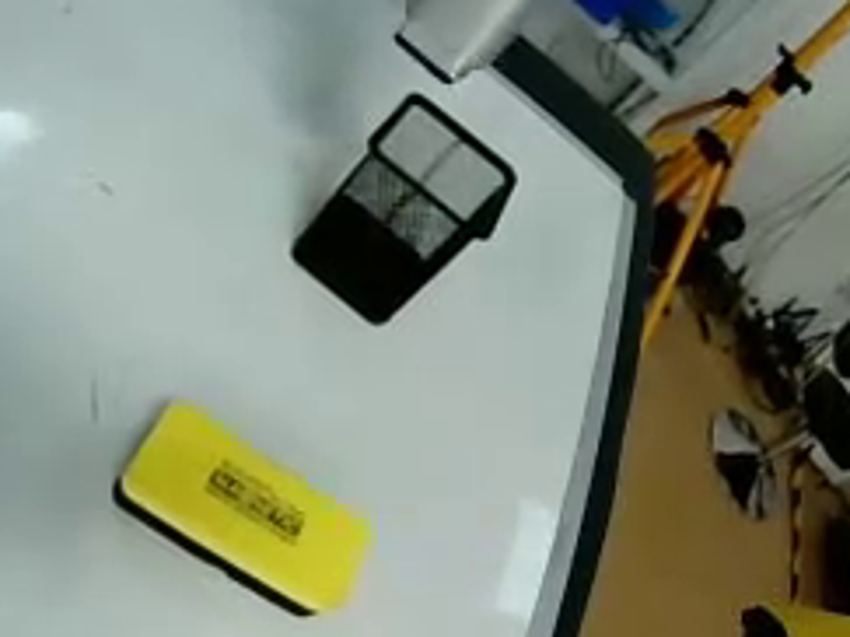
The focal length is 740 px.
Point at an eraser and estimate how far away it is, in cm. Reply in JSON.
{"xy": [243, 509], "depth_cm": 30.5}
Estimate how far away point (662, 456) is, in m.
1.797
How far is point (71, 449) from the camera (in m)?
0.308
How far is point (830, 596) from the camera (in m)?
1.894
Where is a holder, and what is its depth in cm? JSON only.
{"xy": [404, 215], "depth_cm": 38.1}
